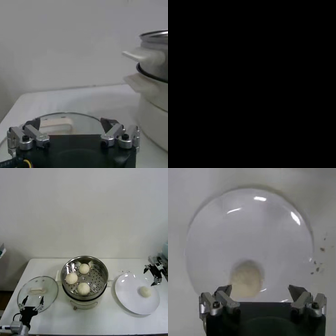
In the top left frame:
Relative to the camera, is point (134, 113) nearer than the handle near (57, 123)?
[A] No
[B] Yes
A
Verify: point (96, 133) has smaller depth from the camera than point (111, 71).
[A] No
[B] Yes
B
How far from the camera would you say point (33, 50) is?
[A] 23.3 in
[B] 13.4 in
A
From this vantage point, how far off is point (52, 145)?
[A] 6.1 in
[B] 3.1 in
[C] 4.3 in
A
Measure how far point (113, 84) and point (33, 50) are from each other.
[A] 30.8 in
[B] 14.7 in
B
